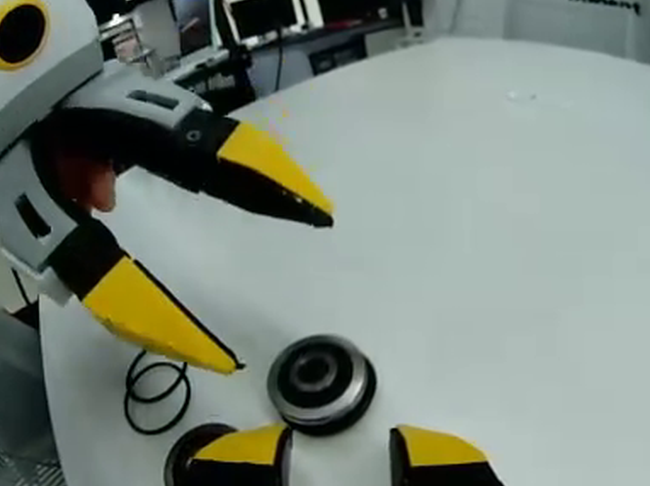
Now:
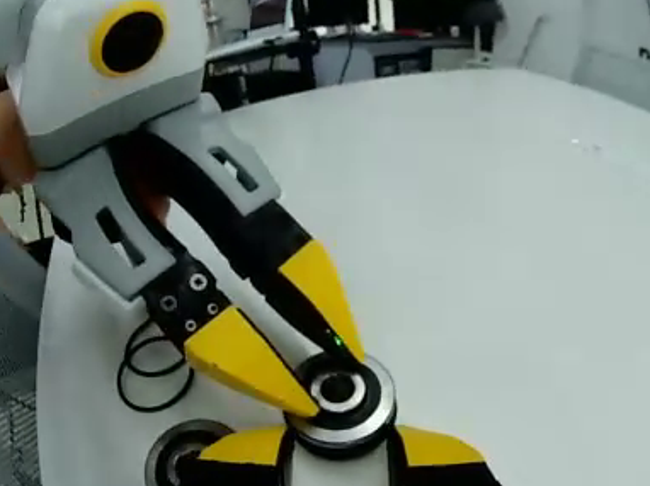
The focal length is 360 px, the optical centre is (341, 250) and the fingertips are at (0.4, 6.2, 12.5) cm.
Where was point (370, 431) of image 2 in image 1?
[348, 402]
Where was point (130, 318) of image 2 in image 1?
[125, 351]
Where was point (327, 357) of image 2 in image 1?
[300, 345]
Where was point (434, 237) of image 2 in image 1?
[387, 215]
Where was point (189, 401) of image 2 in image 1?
[191, 413]
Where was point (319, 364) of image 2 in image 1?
[293, 352]
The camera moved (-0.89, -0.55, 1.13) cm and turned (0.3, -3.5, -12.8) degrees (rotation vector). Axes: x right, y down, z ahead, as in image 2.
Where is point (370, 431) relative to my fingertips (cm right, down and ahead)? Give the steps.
Same point in image 1: (348, 402)
Lens distortion: too large to triangulate
Depth by eye ≈ 11.1 cm
Right of the camera ≈ 1.0 cm
Down from the camera ≈ 6.1 cm
From the fingertips = (right, down, depth) - fingertips = (1.0, 6.1, 11.1) - (0.4, 6.2, 12.5) = (0.6, -0.1, -1.4) cm
Between the fingers? yes
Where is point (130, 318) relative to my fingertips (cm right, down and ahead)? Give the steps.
Same point in image 1: (125, 351)
Lens distortion: too large to triangulate
Depth by eye ≈ 18.2 cm
Right of the camera ≈ -12.3 cm
Down from the camera ≈ 4.0 cm
From the fingertips = (right, down, depth) - fingertips = (-12.3, 4.0, 18.2) - (0.4, 6.2, 12.5) = (-12.7, -2.2, 5.7) cm
Between the fingers? no
